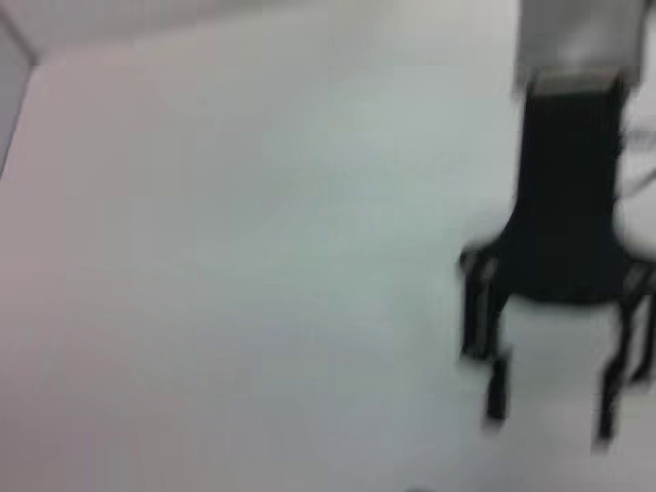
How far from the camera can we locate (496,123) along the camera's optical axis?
51.1 centimetres

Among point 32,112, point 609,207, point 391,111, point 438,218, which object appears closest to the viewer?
point 609,207

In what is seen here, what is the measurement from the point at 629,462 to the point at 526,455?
0.191ft

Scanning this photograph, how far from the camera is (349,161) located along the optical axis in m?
0.521

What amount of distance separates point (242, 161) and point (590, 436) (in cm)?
34.0

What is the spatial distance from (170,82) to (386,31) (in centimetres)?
21.2

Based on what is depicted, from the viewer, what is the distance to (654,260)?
27.7cm

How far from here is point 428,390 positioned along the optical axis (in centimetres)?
41.3

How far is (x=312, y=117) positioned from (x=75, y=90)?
253 mm

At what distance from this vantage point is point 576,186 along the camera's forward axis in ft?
0.911

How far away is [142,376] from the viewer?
45.5 centimetres

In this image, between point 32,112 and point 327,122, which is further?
point 32,112

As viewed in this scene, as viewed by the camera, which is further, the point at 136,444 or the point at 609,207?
the point at 136,444

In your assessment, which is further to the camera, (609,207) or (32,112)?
(32,112)

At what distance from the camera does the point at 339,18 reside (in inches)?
23.82

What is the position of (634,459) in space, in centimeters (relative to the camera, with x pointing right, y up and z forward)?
(18.5, -12.5, 37.1)

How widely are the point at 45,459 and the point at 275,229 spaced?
0.232 m

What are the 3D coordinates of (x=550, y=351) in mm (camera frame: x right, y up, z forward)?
(151, -67, 412)

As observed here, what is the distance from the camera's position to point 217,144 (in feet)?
1.832

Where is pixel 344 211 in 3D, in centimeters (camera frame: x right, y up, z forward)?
(1.9, 2.9, 49.7)

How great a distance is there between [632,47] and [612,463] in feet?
0.784

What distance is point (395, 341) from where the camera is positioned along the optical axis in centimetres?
43.5

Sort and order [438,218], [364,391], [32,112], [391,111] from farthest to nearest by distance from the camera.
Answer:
[32,112] → [391,111] → [438,218] → [364,391]
